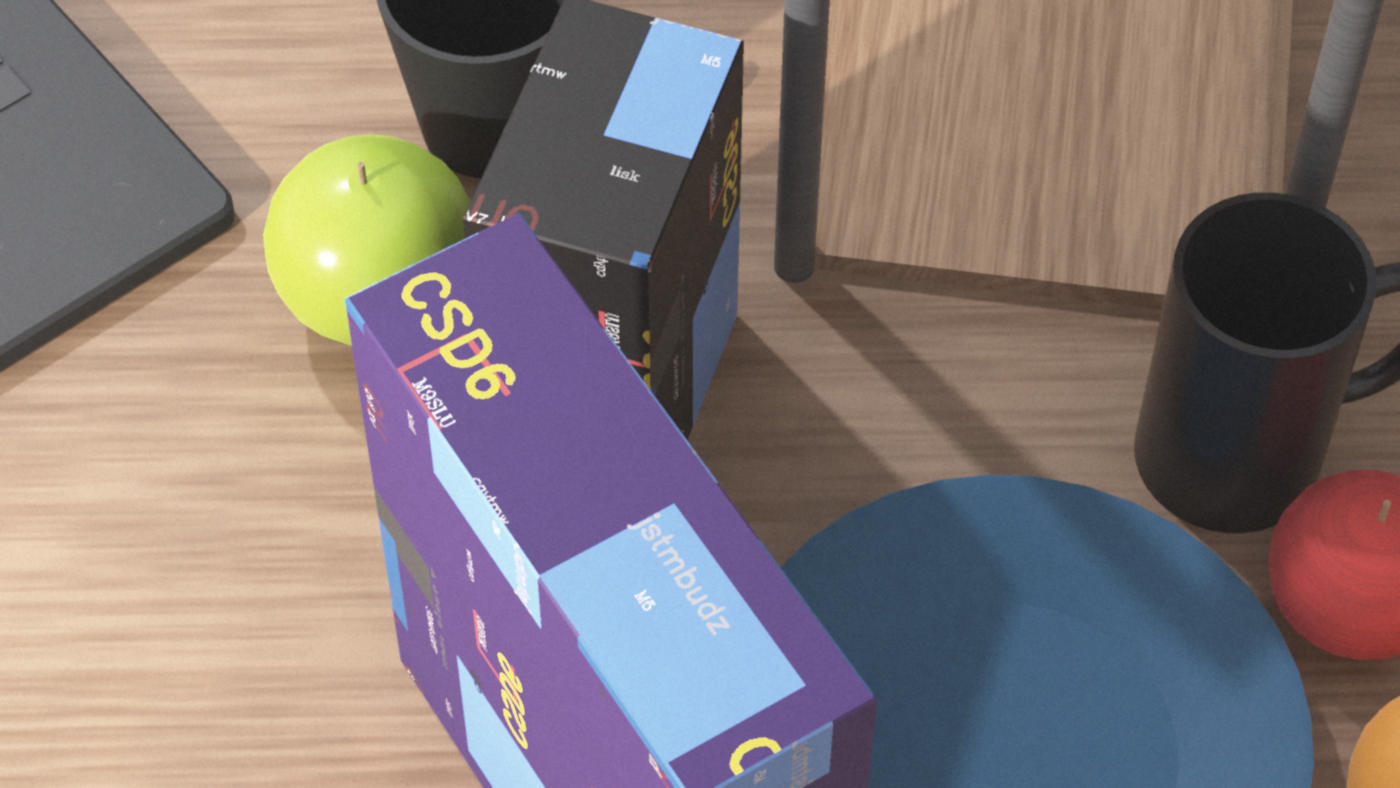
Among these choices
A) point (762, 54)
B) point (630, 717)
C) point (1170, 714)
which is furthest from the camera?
point (762, 54)

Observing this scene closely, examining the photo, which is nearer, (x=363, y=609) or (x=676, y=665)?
(x=676, y=665)

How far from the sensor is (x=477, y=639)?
0.959 m

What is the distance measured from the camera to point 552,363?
2.930ft

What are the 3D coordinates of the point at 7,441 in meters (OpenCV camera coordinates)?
(-0.242, 0.017, 1.131)

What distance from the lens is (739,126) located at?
1065 millimetres

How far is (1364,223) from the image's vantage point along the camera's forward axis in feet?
3.888

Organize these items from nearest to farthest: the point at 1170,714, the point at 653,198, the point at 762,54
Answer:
the point at 653,198 < the point at 1170,714 < the point at 762,54

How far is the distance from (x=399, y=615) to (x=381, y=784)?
0.057 metres

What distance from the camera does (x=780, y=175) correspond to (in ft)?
3.681

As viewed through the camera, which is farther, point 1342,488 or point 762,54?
point 762,54

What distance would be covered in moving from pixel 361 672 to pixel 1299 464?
1.056 feet

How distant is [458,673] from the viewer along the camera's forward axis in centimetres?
100.8

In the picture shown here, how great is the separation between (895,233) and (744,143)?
7.3 cm

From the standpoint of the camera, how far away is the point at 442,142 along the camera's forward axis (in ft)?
3.871

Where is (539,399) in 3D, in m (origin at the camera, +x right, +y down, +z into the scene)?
(-0.044, 0.002, 0.887)

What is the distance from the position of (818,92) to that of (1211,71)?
202 millimetres

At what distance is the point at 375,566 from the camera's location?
110.5 cm

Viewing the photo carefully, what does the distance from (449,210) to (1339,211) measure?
1.081 feet

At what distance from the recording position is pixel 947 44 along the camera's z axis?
1218 millimetres

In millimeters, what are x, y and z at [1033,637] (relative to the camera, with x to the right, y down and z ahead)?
(112, 82, 1086)

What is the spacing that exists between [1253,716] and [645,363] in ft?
0.761

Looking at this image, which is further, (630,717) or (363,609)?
(363,609)
